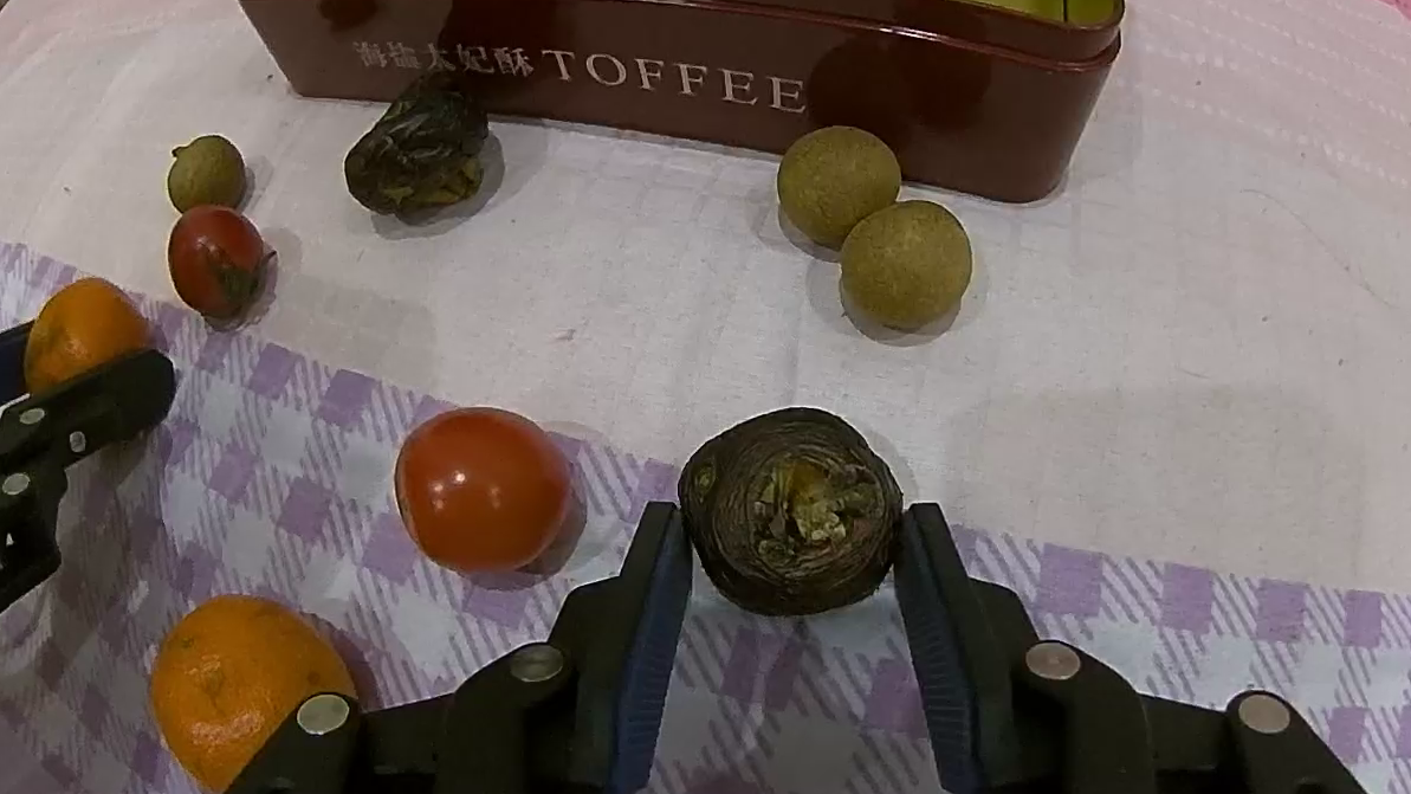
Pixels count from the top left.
Q1. Grasp planning: width of the dark wrinkled fruit @ (x=791, y=509)? Tell me briefly.
A1. Just about 3.4 cm.

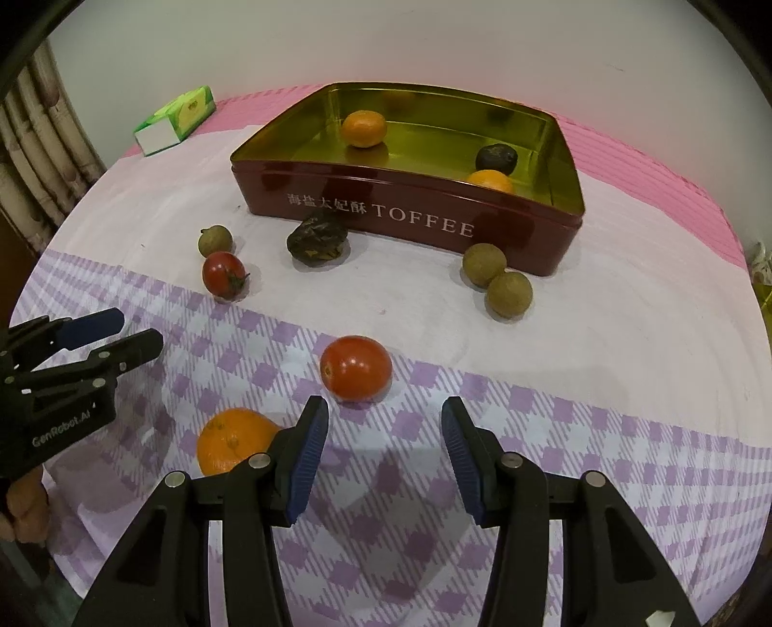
Q2. Grasp planning: width of the red tomato @ (x=355, y=366)? Tell me briefly.
A2. Just about 3.1 cm.

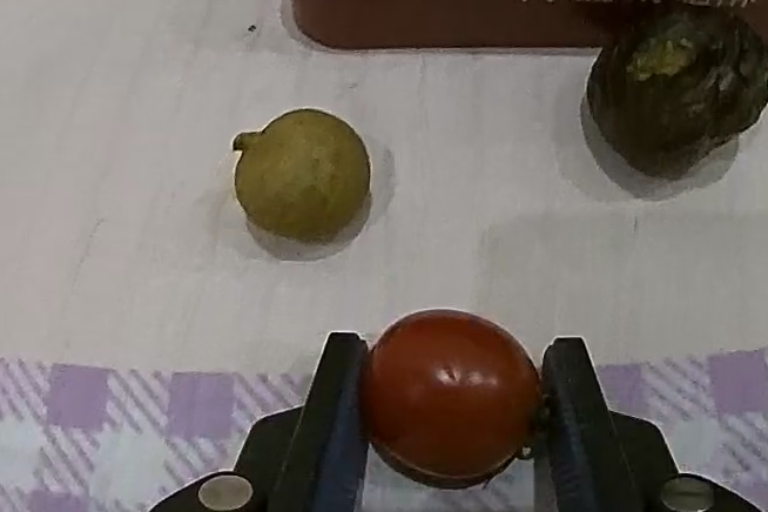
Q3. Grasp planning: width of the small round red tomato? Tell me briefly.
A3. Just about 2.7 cm.

